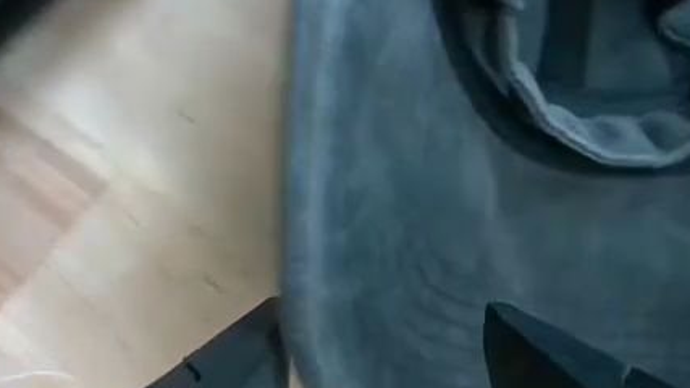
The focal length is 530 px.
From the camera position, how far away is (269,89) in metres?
0.13

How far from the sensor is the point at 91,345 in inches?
4.47

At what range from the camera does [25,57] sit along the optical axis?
0.12 metres

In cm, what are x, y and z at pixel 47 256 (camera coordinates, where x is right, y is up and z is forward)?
(-6.5, -1.4, 11.3)

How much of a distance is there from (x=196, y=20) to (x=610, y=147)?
103 mm

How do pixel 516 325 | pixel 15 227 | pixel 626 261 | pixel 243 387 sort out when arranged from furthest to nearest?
1. pixel 626 261
2. pixel 15 227
3. pixel 516 325
4. pixel 243 387

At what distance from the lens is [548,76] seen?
5.20 inches

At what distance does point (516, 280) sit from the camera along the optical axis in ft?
0.43

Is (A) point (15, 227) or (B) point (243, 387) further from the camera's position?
(A) point (15, 227)

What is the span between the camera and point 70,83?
118 mm

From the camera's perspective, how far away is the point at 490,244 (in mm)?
131

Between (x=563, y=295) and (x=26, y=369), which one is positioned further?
(x=563, y=295)

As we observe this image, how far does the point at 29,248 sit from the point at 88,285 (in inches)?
0.57

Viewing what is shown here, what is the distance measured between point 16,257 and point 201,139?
4.7cm

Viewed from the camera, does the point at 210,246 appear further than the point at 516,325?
Yes

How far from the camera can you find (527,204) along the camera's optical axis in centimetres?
13.3

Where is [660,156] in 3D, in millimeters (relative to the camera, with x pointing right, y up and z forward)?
(77, 9, 128)

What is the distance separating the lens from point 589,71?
133mm

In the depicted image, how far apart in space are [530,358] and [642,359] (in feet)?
0.24

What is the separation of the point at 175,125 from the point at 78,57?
0.083 ft

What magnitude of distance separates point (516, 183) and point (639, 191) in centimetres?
3.3

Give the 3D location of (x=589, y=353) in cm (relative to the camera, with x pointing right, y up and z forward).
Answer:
(3.8, -2.5, 7.9)

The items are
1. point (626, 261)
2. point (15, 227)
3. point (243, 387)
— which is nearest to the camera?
point (243, 387)
